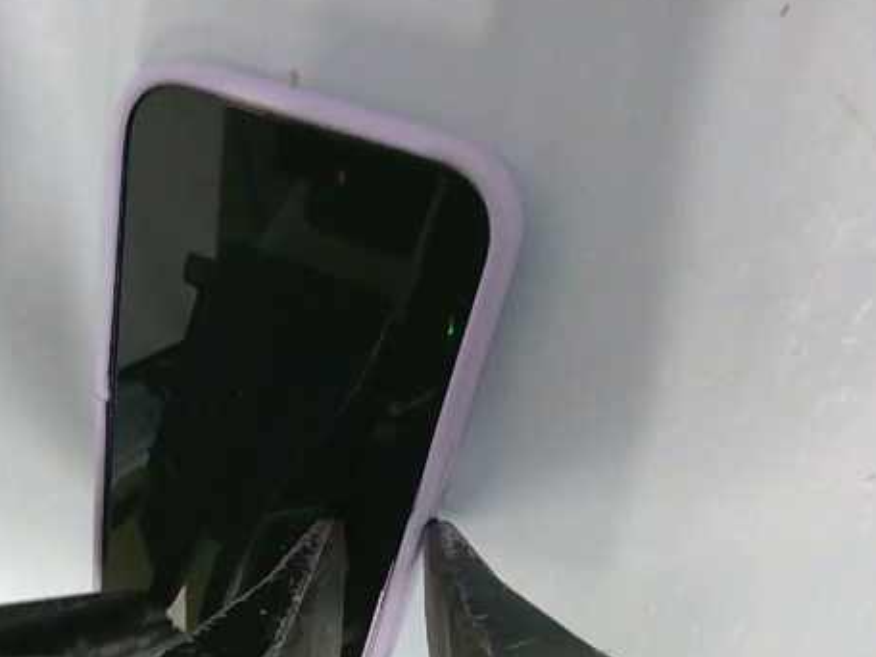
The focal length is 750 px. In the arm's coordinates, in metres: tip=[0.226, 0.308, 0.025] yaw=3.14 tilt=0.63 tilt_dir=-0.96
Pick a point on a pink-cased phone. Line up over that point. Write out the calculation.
Pink-cased phone: pixel (285, 100)
Spot straight below the gripper: (382, 518)
Error right in the image ≈ -0.018 m
Error up in the image ≈ 0.078 m
Image right, in the arm's axes = (cos(yaw), sin(yaw)) = (cos(3.14), sin(3.14)) = (-1.000, 0.002)
Image up, in the arm's axes = (-sin(yaw), cos(yaw)) = (-0.002, -1.000)
Move = error right × image right + error up × image up = -0.018 × (-1.000, 0.002) + 0.078 × (-0.002, -1.000) = (0.018, -0.078) m
Target = tip + move = (0.226, 0.308) + (0.018, -0.078) = (0.244, 0.230) m
Distance to move = √(0.018² + (-0.078)²) = 0.080 m
Lined up before moving (within 0.02 m)? 0.080 ≥ 0.02, so no
